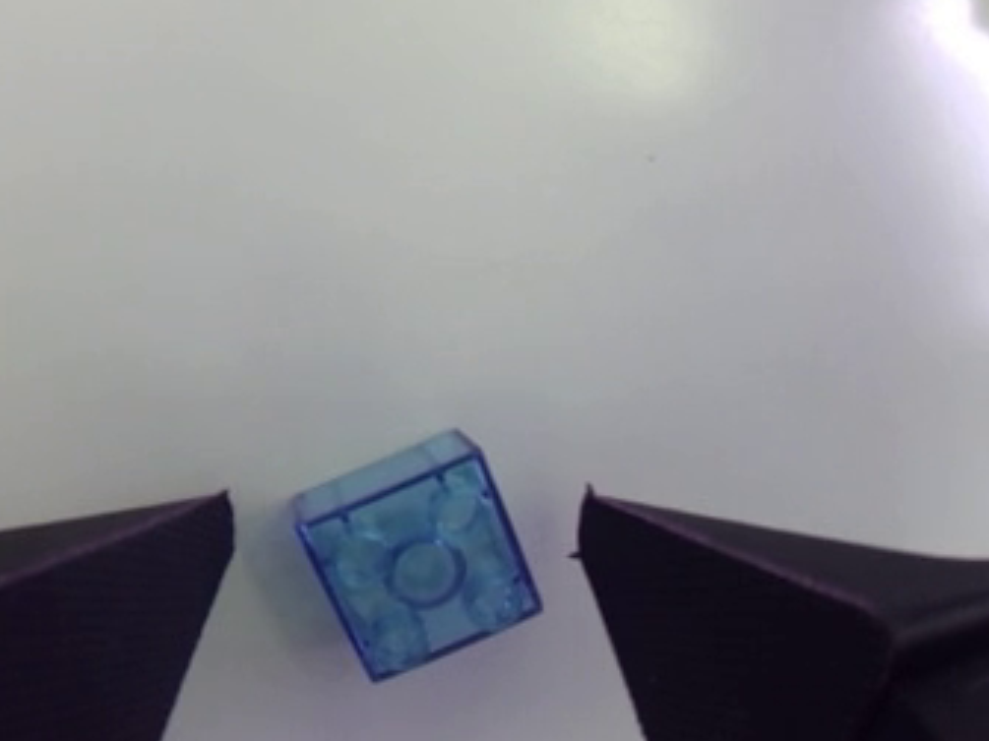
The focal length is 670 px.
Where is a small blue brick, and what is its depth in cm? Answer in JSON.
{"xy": [408, 535], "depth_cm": 10.6}
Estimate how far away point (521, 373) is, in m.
0.120
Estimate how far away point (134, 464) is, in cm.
11.3
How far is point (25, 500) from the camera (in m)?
0.110
